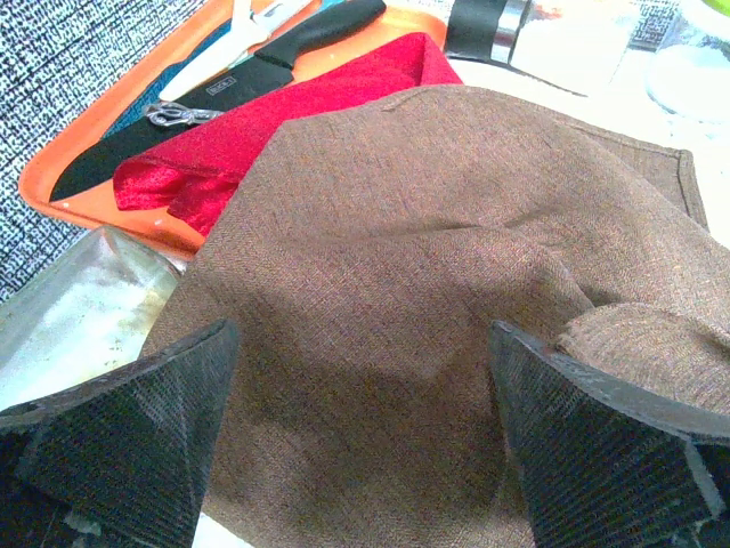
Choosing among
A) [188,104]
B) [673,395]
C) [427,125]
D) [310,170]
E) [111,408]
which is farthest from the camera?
[188,104]

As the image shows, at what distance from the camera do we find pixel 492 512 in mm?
141

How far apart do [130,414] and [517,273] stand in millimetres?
137

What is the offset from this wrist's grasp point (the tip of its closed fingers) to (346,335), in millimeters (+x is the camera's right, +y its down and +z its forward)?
(0, 3, 12)

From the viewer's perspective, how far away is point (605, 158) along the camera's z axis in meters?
0.242

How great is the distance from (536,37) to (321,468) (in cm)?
34.1

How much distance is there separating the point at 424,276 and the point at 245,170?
0.425ft

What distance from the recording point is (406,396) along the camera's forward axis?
0.523ft

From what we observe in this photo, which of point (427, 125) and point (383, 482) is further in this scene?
point (427, 125)

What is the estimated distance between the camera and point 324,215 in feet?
0.623

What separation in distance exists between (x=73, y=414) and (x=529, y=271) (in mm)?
150

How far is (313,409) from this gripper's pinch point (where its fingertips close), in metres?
0.032

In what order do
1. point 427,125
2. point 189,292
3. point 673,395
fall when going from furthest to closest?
point 427,125 > point 189,292 > point 673,395

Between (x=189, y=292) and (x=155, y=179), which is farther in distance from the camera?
(x=155, y=179)

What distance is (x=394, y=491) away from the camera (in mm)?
151

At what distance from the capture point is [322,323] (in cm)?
16.1

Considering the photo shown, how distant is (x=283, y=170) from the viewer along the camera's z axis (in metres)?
0.192

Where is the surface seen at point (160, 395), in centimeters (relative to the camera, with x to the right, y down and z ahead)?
(-4.5, 2.6, 9.7)

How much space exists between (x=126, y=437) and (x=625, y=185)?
9.63 inches

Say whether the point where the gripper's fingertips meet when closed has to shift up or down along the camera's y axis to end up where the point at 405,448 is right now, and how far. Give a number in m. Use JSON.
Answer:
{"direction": "down", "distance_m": 0.042}

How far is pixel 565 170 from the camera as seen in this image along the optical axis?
0.781 feet

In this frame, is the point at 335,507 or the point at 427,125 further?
the point at 427,125

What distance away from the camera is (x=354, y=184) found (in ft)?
0.684

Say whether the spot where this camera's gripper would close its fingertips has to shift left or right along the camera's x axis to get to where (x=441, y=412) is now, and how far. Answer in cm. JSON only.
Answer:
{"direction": "right", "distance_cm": 3.3}

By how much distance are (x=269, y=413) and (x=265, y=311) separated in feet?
0.119

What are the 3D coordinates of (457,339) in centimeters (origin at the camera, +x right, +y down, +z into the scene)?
(3.4, 2.3, 16.3)

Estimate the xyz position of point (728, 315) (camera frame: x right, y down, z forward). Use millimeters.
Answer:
(170, 19, 206)
